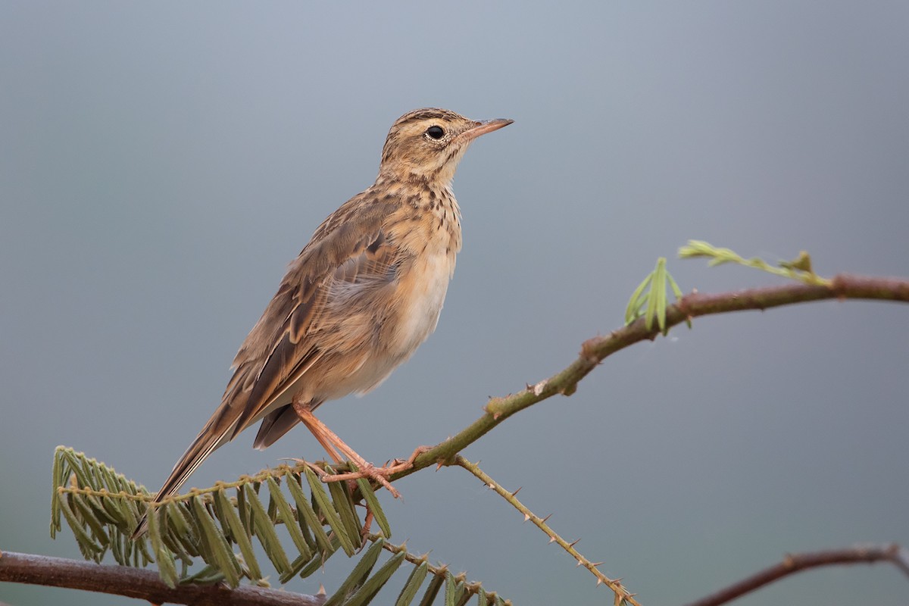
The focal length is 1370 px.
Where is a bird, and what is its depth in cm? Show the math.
Pixel: (351, 300)
Endpoints: (137, 536), (472, 122)
Apparent size = sqrt((472 - 137)**2 + (536 - 122)**2) = 533 px
True size ~ 16.8 cm
Depth = focal length * true size / apparent size = 1370 * 16.8 / 533 = 43.2 cm
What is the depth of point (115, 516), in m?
0.31
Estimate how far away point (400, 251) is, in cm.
43.8
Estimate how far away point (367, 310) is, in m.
0.42
